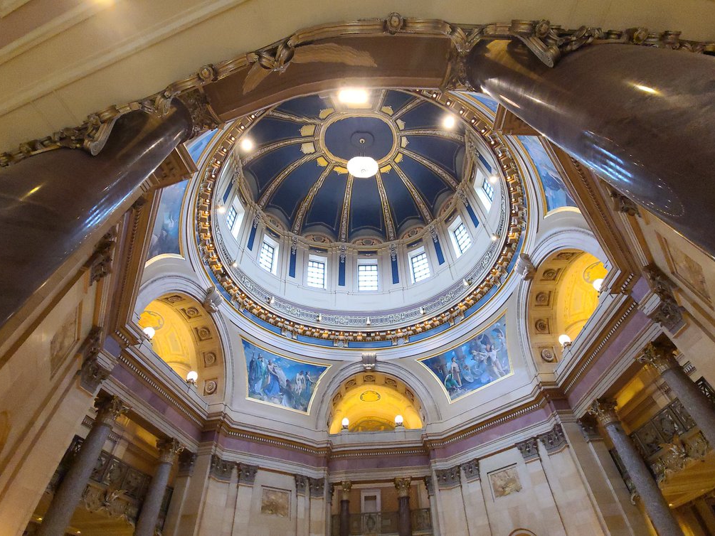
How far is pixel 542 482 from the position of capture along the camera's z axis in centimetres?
1231

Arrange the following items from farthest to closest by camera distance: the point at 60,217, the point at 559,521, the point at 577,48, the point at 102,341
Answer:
the point at 559,521 > the point at 102,341 > the point at 577,48 > the point at 60,217

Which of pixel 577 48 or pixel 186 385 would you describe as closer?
pixel 577 48

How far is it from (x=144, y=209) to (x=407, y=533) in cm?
1298

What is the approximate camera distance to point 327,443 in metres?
15.4

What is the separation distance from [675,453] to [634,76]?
399 inches

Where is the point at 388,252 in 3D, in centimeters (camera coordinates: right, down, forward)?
(163, -87, 2248)

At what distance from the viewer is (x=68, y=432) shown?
7.71 metres

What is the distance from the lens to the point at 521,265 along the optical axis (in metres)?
14.1

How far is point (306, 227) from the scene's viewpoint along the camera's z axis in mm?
22663

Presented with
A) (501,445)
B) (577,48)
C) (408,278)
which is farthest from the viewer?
(408,278)

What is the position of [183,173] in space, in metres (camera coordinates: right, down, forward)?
(-3.18, -1.73, 7.41)

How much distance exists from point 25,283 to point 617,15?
18.1ft

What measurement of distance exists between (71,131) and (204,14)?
1815 mm

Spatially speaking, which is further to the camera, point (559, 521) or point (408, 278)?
point (408, 278)

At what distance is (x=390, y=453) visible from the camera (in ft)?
50.8

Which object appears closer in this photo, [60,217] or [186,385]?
[60,217]

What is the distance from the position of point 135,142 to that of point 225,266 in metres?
11.7

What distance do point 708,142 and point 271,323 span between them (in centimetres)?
1597

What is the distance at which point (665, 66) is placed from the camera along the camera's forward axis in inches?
114

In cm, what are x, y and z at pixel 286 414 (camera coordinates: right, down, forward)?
(-269, 549, 1544)

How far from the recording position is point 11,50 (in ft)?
13.9

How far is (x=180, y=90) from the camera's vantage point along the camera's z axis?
14.7 feet
